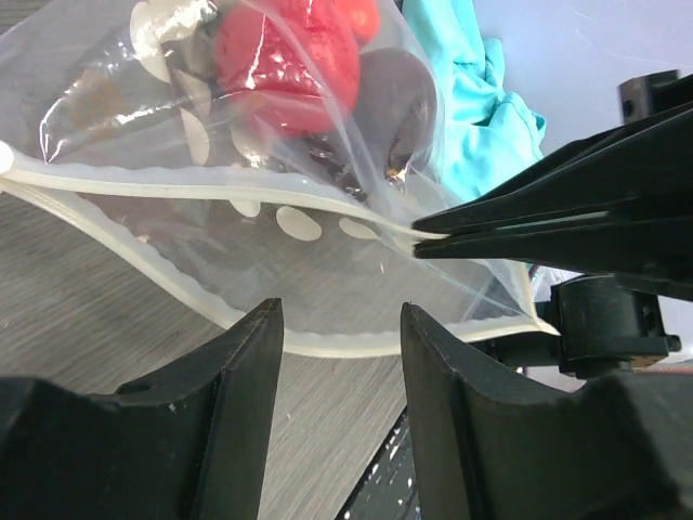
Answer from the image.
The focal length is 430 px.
| larger camera distance the point at column 239, row 67 or the point at column 135, row 323 | the point at column 239, row 67 |
| the point at column 297, row 462 depth from viewpoint | 239 mm |
| the point at column 431, row 464 distance from viewpoint | 96 mm |
